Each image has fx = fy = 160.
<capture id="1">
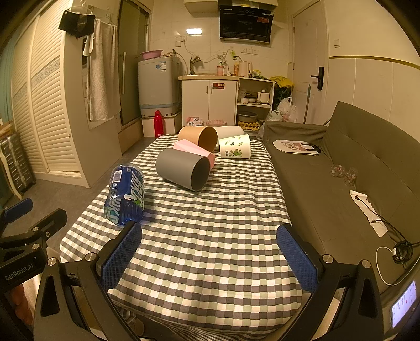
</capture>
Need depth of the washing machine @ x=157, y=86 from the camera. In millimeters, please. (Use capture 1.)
1722 millimetres

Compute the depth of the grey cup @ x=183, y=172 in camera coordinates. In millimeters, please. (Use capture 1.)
295 millimetres

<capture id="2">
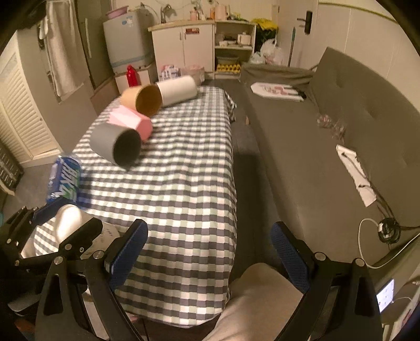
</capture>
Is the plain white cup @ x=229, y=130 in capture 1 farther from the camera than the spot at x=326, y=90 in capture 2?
nope

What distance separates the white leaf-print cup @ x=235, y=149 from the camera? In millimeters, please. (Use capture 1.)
419 millimetres

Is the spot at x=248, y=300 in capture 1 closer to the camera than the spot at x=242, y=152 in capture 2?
yep

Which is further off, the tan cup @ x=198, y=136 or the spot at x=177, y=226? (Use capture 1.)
the tan cup @ x=198, y=136

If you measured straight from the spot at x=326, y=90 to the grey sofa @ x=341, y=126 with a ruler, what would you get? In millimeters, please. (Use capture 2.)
283 millimetres

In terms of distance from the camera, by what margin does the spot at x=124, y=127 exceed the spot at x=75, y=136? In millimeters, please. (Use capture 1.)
752 millimetres

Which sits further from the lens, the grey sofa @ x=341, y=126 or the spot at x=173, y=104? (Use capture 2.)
the grey sofa @ x=341, y=126

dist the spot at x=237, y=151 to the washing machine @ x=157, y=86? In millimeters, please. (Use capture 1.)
1820 millimetres

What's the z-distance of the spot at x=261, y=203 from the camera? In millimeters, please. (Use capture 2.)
807 millimetres

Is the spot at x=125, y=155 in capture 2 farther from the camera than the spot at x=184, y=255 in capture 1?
yep

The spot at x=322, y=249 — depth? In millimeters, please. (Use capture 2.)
360 millimetres

